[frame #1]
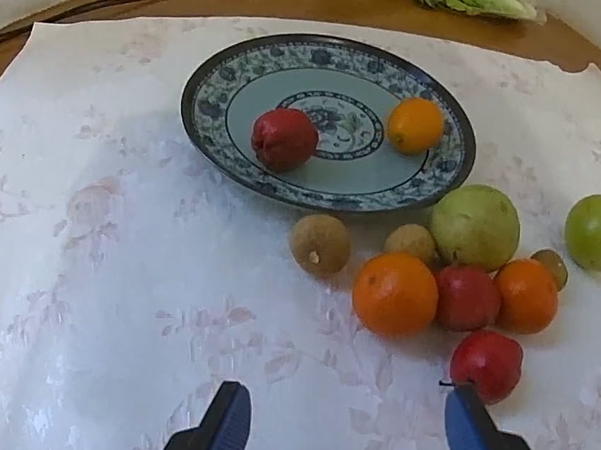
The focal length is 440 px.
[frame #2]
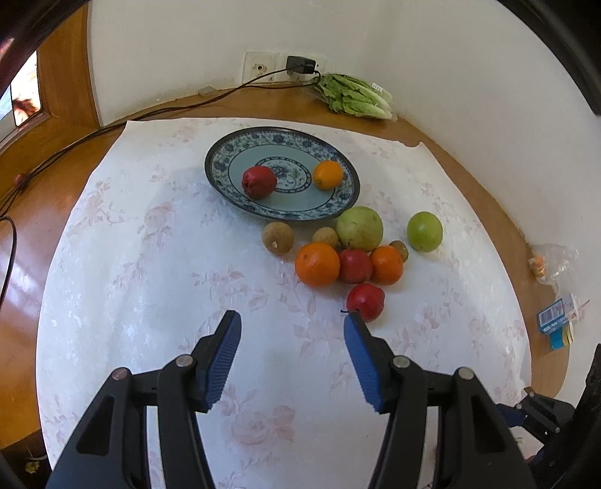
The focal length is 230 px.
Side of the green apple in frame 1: right.
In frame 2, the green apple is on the right.
